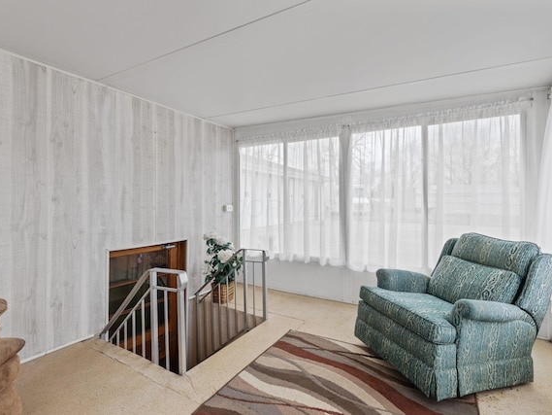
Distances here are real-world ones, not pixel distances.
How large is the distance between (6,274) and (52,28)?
5.81 ft

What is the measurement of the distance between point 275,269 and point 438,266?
218cm

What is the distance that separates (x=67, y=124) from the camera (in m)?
2.51

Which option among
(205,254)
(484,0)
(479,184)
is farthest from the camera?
(205,254)

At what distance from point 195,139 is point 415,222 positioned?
286 cm

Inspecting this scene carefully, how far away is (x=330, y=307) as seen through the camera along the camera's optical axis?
141 inches

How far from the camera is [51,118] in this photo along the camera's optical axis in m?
2.42

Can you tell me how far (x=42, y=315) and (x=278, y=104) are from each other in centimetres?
299

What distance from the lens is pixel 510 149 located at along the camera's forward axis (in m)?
2.86

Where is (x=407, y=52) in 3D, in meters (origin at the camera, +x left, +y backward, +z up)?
(-0.98, -2.18, 1.15)

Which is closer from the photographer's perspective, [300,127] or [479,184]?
[479,184]

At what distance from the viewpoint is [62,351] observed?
2436 millimetres

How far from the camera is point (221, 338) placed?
338 centimetres

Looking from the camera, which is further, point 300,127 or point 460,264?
point 300,127

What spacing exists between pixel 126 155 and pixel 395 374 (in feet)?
10.1

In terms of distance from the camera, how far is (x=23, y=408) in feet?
5.84

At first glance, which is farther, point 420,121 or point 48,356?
point 420,121

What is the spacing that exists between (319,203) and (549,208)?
219 centimetres

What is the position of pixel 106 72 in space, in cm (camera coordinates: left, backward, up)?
(146, -250, 116)

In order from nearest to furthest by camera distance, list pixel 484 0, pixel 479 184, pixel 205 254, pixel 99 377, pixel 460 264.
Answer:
pixel 484 0 → pixel 99 377 → pixel 460 264 → pixel 479 184 → pixel 205 254

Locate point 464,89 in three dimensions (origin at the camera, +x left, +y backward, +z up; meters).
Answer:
(-1.85, -2.90, 1.15)

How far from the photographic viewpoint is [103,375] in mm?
2118

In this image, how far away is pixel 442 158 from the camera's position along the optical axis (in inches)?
123
